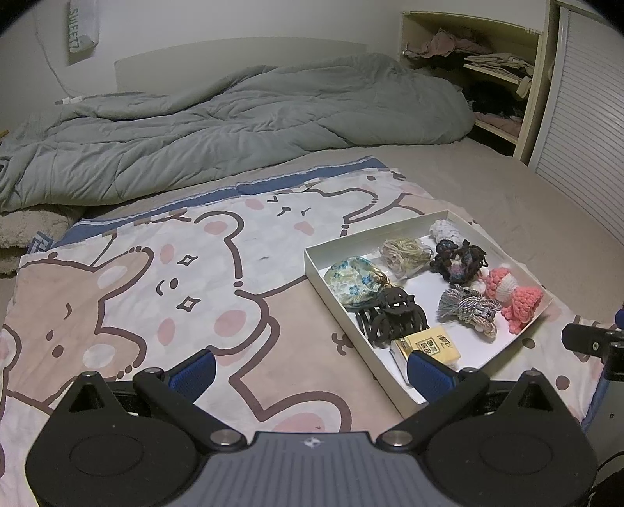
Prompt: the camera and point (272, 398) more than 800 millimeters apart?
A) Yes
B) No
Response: B) No

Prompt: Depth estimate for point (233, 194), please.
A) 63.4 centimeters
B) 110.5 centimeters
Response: A) 63.4 centimeters

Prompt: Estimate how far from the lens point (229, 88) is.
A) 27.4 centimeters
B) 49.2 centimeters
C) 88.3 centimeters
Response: C) 88.3 centimeters

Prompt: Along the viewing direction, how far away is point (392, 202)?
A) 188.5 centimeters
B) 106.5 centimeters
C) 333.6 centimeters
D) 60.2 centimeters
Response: D) 60.2 centimeters

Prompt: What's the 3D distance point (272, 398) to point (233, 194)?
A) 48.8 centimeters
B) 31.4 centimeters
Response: A) 48.8 centimeters

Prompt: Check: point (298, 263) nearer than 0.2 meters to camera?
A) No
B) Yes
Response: A) No

